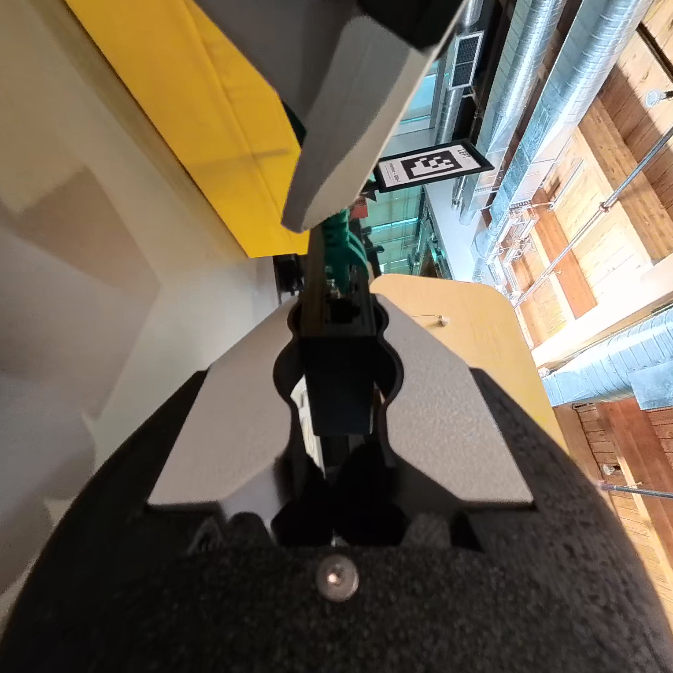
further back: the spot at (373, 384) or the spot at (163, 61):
spot at (163, 61)
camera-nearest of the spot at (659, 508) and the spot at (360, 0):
spot at (360, 0)
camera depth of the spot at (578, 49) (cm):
265.9
